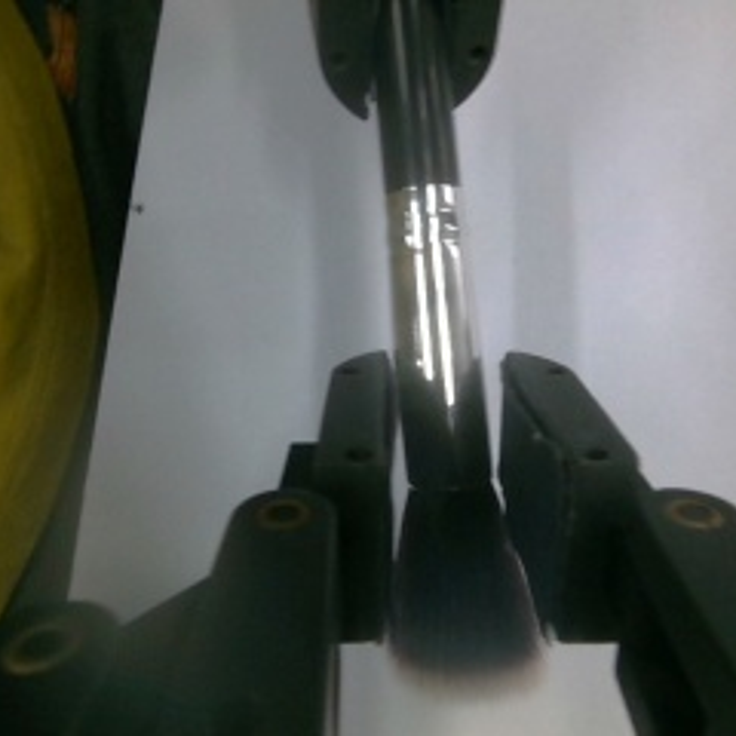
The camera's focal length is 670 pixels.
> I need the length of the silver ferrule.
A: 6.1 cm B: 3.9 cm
B: 3.9 cm
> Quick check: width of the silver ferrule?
1.0 cm
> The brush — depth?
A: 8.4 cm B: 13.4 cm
A: 8.4 cm
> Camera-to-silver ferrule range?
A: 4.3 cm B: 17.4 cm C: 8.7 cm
C: 8.7 cm
